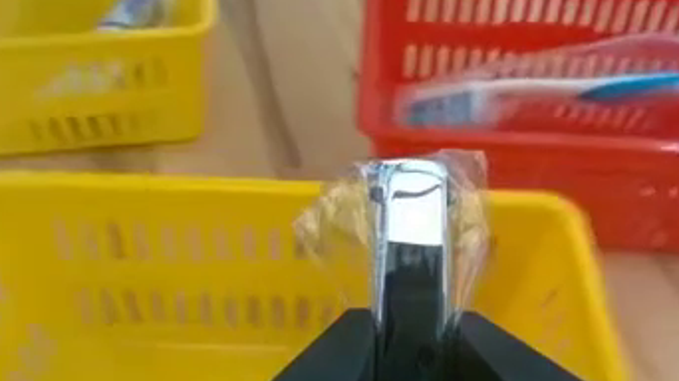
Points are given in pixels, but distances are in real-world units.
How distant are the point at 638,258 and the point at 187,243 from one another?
15.2 centimetres

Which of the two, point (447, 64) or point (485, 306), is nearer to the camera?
point (485, 306)

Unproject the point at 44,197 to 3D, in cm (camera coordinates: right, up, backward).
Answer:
(-7.3, -0.2, -16.2)

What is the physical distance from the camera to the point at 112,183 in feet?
0.530

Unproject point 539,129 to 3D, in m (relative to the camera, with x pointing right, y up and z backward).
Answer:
(0.075, 0.023, -0.241)

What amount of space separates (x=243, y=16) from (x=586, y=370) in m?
0.255

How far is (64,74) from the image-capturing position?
0.731 feet

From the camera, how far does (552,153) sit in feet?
0.599

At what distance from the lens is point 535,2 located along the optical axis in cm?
26.1

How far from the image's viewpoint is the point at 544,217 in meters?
0.158

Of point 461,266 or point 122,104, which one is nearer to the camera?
point 461,266

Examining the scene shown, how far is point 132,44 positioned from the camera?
0.217 m

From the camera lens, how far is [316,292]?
18.0 centimetres

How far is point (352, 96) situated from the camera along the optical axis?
28.5 cm

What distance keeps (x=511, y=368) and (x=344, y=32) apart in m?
0.262

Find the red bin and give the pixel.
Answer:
(666, 141)

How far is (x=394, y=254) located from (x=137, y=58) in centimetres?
15.0

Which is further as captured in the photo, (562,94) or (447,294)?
(562,94)
